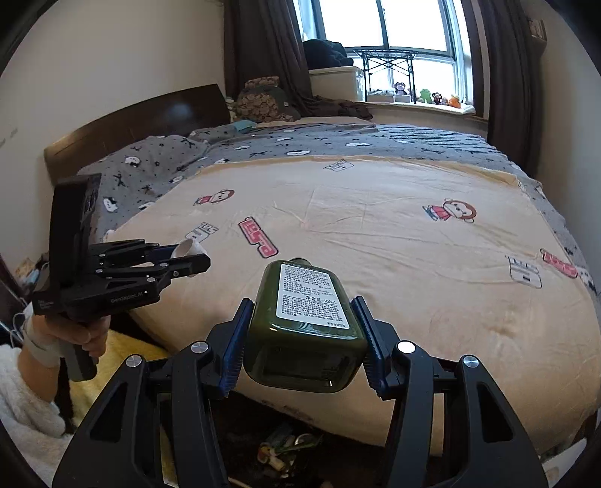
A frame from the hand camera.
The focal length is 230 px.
Question: How far is point (216, 218) from me, looking through this camera (meters)?
Answer: 0.495 m

Question: how about point (402, 277), is it farther than 0.6 m from the camera
Reply YES or NO.
Answer: NO

Question: hey which is further back, point (157, 372) or point (195, 118)
Answer: point (195, 118)

Question: How much extra distance from the camera does point (388, 241) have compared with point (366, 358) (meters)?
Answer: 0.257 m

Question: How far back from the lens is point (175, 341) (meters)?
Answer: 0.321 m

Question: Determine the distance from point (366, 358) to point (216, 218). I need it in meters.
Answer: 0.475 m

